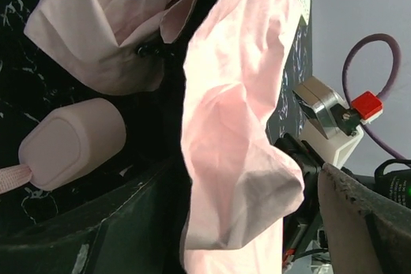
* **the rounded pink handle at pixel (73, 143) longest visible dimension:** 5.2 cm
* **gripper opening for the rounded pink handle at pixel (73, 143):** 3.1 cm
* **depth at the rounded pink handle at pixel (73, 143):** 14.0 cm
